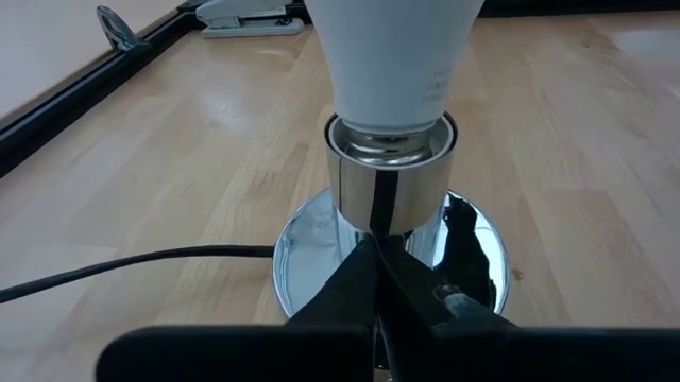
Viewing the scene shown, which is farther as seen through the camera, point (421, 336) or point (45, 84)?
point (45, 84)

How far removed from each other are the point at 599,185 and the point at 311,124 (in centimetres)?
18.4

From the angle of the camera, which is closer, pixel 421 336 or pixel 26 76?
pixel 421 336

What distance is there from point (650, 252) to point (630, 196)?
1.46 inches

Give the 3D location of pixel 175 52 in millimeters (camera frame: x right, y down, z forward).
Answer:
(-188, -160, 385)

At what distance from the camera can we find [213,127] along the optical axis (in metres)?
0.261

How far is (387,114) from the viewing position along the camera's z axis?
8.4 centimetres

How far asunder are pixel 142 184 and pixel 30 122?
0.121 metres

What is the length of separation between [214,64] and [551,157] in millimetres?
317

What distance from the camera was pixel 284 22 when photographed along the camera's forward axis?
0.406m

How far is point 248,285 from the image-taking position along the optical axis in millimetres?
158

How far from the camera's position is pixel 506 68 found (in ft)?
0.976

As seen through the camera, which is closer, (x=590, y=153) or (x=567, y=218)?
(x=567, y=218)

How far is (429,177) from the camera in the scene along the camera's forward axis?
9.4 cm

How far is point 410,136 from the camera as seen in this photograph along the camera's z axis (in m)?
0.089

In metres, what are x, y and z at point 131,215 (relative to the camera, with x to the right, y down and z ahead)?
(-0.122, 0.013, 0.197)

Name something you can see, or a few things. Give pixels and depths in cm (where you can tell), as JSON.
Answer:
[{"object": "round silver disc", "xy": [309, 249]}, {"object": "silver socket", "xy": [388, 175], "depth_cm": 9.0}, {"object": "black cord", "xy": [194, 253]}]

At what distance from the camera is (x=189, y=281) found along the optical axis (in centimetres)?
16.2
